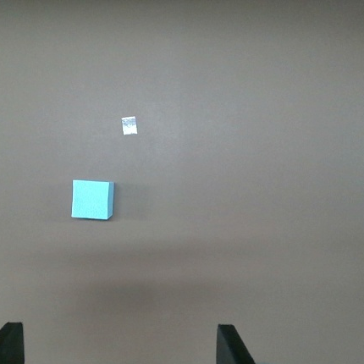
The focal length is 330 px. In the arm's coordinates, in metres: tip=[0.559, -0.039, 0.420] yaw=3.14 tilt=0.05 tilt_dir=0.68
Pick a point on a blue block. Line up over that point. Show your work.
Blue block: pixel (92, 201)
Going straight down, the gripper lands at: (145, 213)
Gap right in the picture ≈ -0.083 m
Gap up in the picture ≈ 0.030 m
Picture right, in the arm's axes = (cos(yaw), sin(yaw)) = (cos(3.14), sin(3.14)) = (-1.000, 0.002)
Picture up, in the arm's axes = (-sin(yaw), cos(yaw)) = (-0.002, -1.000)
Move = gap right × picture right + gap up × picture up = -0.083 × (-1.000, 0.002) + 0.030 × (-0.002, -1.000) = (0.083, -0.030) m
Target = tip + move = (0.559, -0.039) + (0.083, -0.030) = (0.642, -0.069) m
Distance to move = √(0.083² + (-0.030)²) = 0.088 m
Lined up already (within 0.02 m)? 0.088 ≥ 0.02, so no
